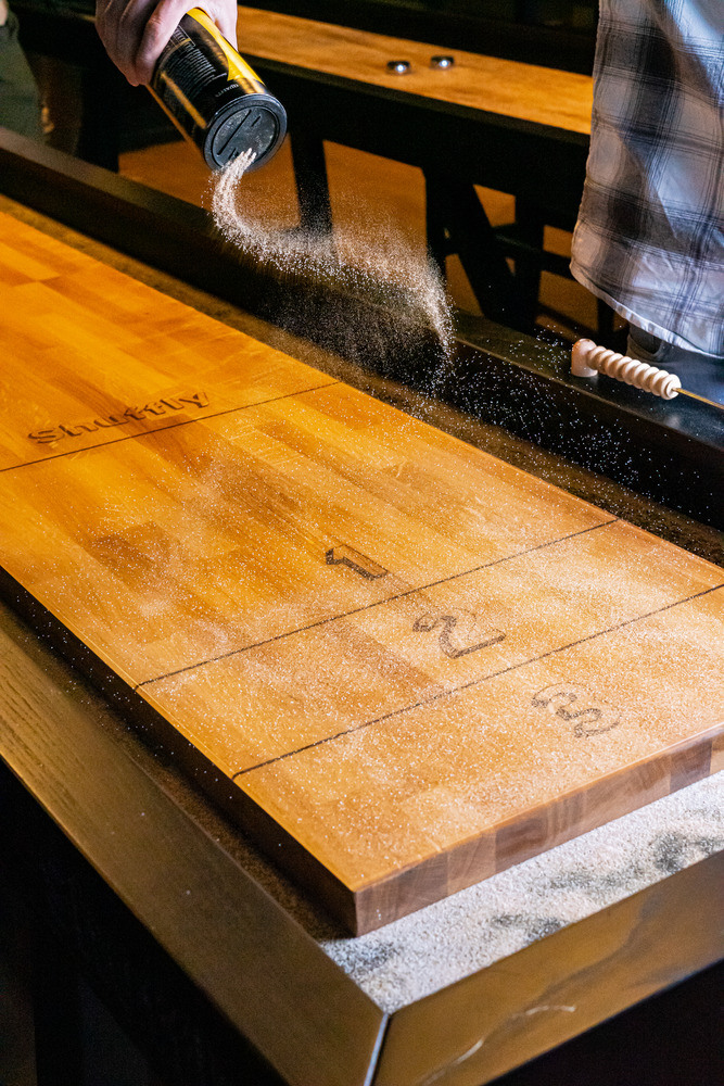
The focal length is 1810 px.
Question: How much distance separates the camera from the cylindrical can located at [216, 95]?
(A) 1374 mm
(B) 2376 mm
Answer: (A)

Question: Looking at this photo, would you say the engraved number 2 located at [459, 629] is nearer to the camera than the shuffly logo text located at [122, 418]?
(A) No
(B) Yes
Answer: (B)

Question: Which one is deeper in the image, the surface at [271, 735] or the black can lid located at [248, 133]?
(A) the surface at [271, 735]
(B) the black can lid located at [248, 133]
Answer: (B)

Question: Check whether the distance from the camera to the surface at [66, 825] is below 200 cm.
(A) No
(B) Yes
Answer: (B)

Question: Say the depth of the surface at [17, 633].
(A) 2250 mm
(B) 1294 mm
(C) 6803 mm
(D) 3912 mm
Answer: (B)

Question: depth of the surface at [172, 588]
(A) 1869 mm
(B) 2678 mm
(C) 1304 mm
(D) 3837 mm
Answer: (C)

